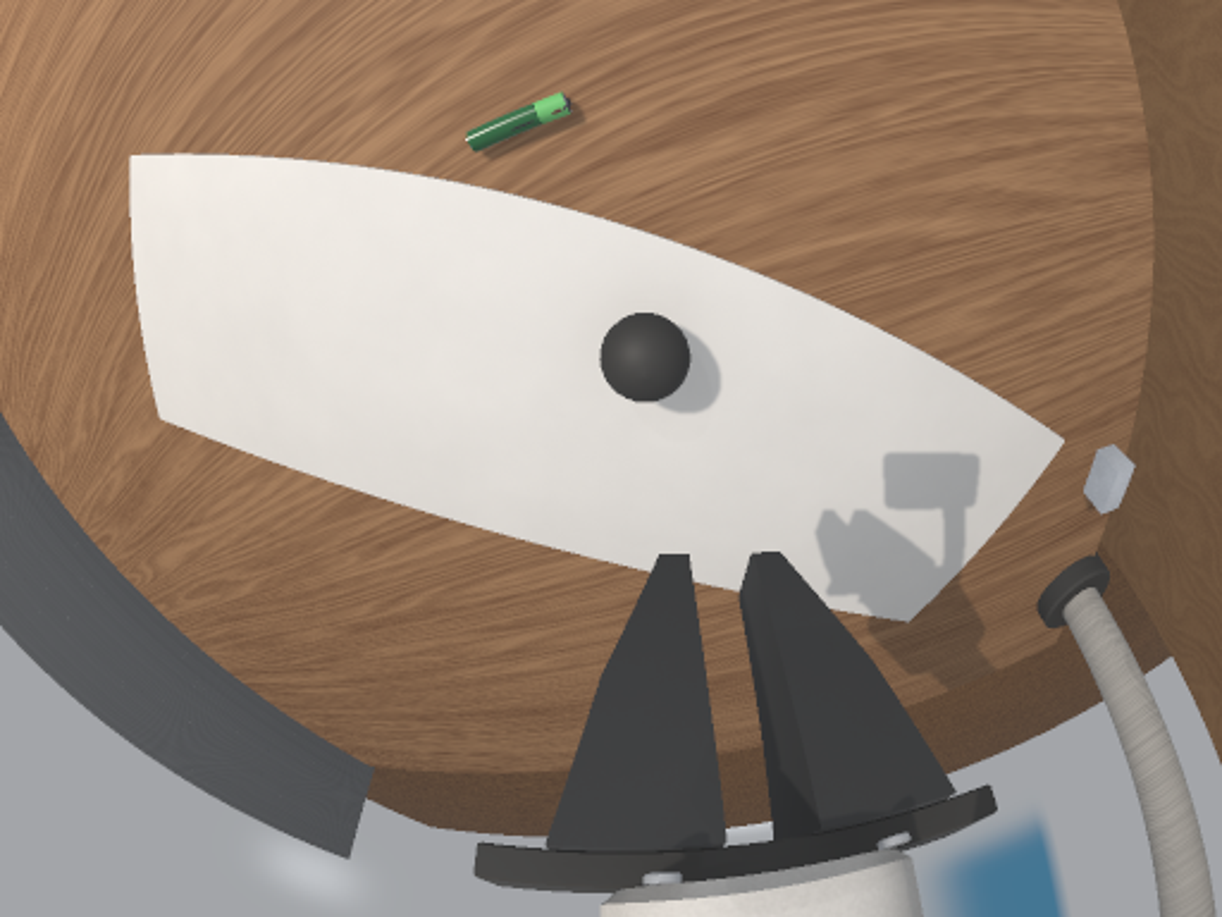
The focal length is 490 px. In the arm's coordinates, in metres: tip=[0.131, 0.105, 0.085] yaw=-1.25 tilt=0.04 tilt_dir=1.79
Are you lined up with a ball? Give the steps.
Ball: pixel (645, 357)
Spot straight below the gripper: (683, 366)
Offset right in the image ≈ -0.016 m
Offset up in the image ≈ 0.006 m
Image right, in the arm's axes = (cos(yaw), sin(yaw)) = (cos(-1.25), sin(-1.25)) = (0.315, -0.949)
Image up, in the arm's axes = (-sin(yaw), cos(yaw)) = (0.949, 0.315)
Move = offset right × image right + offset up × image up = -0.016 × (0.315, -0.949) + 0.006 × (0.949, 0.315) = (0.001, 0.017) m
Goal = tip + move = (0.131, 0.105) + (0.001, 0.017) = (0.132, 0.122) m
Distance to move = √(0.001² + 0.017²) = 0.017 m
Lined up (within 0.02 m)? 0.017 < 0.02, so yes
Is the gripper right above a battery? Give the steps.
Battery: pixel (519, 120)
Spot straight below the gripper: (683, 366)
Offset right in the image ≈ -0.069 m
Offset up in the image ≈ 0.101 m
Image right, in the arm's axes = (cos(yaw), sin(yaw)) = (cos(-1.25), sin(-1.25)) = (0.315, -0.949)
Image up, in the arm's axes = (-sin(yaw), cos(yaw)) = (0.949, 0.315)
Move = offset right × image right + offset up × image up = -0.069 × (0.315, -0.949) + 0.101 × (0.949, 0.315) = (0.074, 0.097) m
Goal = tip + move = (0.131, 0.105) + (0.074, 0.097) = (0.205, 0.202) m
Distance to move = √(0.074² + 0.097²) = 0.122 m
Lined up (within 0.02 m)? 0.122 ≥ 0.02, so no
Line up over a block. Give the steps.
Block: pixel (1108, 478)
Spot straight below the gripper: (683, 366)
Offset right in the image ≈ 0.343 m
Offset up in the image ≈ -0.061 m
Image right, in the arm's axes = (cos(yaw), sin(yaw)) = (cos(-1.25), sin(-1.25)) = (0.315, -0.949)
Image up, in the arm's axes = (-sin(yaw), cos(yaw)) = (0.949, 0.315)
Move = offset right × image right + offset up × image up = 0.343 × (0.315, -0.949) + (-0.061) × (0.949, 0.315) = (0.050, -0.345) m
Goal = tip + move = (0.131, 0.105) + (0.050, -0.345) = (0.181, -0.240) m
Distance to move = √(0.050² + (-0.345)²) = 0.349 m
Lined up before moving (within 0.02 m)? 0.349 ≥ 0.02, so no
